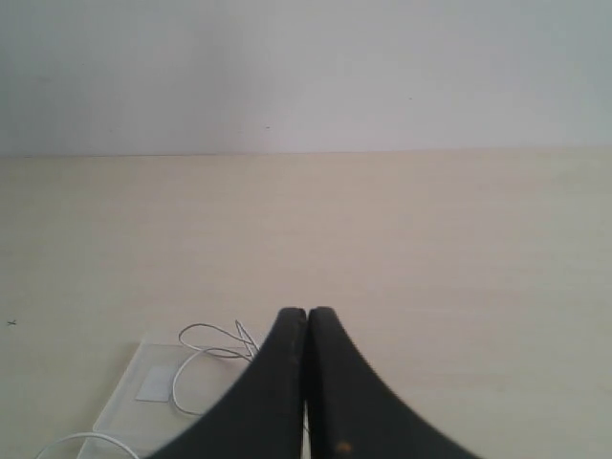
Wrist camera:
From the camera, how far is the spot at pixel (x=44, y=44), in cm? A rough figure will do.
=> Roughly 67 cm
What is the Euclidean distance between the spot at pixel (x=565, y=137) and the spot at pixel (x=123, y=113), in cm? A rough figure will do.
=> Roughly 65 cm
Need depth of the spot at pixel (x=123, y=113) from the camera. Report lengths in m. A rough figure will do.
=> Roughly 0.72 m
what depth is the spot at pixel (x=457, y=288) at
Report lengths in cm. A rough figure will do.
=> Roughly 43 cm
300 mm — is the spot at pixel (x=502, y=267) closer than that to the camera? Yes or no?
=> No
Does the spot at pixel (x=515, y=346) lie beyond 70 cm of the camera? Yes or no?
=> No
